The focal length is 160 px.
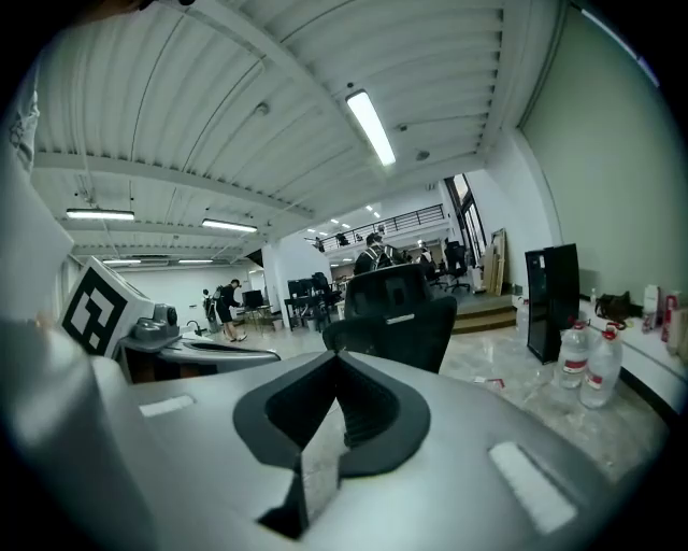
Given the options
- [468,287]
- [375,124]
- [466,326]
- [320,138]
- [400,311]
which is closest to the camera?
[400,311]

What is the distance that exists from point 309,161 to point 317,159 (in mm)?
131

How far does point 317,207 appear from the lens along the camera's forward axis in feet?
11.901

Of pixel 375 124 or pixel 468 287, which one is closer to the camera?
pixel 375 124

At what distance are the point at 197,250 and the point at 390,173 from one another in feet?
18.683

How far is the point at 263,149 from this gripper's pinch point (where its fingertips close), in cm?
239.9

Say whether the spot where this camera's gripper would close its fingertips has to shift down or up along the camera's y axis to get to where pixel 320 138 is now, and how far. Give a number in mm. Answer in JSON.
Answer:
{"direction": "up", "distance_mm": 1721}

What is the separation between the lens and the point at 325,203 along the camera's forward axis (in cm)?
354.0

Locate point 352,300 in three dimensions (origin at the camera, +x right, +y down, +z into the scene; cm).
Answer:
(3.6, 10.3, 57.6)

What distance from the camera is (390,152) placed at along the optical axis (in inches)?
66.85

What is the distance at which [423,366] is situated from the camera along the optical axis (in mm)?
586

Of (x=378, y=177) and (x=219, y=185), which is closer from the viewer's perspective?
(x=219, y=185)

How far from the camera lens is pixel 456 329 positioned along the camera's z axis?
207.6cm

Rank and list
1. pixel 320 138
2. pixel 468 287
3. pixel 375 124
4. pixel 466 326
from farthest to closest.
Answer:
pixel 468 287 > pixel 466 326 > pixel 320 138 > pixel 375 124

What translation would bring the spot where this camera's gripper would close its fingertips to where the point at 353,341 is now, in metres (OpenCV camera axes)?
(0.045, 0.186, 0.425)

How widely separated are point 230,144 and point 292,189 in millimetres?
1407

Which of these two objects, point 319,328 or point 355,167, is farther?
point 319,328

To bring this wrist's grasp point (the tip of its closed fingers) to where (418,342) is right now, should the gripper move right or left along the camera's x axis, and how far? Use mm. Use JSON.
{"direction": "right", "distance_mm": 294}

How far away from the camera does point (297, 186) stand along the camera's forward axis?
8.706ft

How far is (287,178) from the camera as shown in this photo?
2353 mm

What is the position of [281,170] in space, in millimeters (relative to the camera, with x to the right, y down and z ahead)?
(-920, -1533, 2132)

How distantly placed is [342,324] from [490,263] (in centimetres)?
373.8

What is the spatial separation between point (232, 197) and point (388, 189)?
9.164 ft

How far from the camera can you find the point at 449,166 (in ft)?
7.639

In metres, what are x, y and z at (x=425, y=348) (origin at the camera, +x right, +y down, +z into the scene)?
(0.323, 0.296, 0.559)

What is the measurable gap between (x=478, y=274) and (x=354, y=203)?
3215 millimetres

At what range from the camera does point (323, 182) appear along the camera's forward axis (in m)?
2.700
